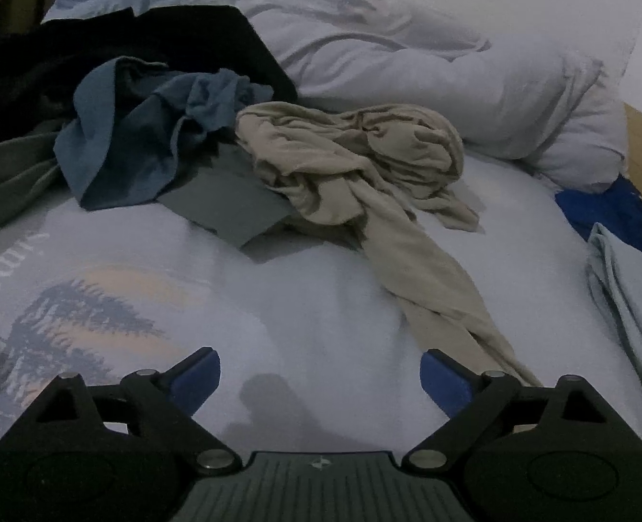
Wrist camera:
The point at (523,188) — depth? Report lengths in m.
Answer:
Its depth is about 0.613 m.
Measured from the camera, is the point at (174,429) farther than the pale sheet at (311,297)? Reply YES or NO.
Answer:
NO
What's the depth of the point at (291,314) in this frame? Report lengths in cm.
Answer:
Looks like 20.8 cm.
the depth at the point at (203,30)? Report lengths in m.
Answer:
The depth is 0.367 m.
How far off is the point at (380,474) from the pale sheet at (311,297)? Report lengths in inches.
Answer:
Best guess: 6.8 in.
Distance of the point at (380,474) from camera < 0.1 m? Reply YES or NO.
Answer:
YES
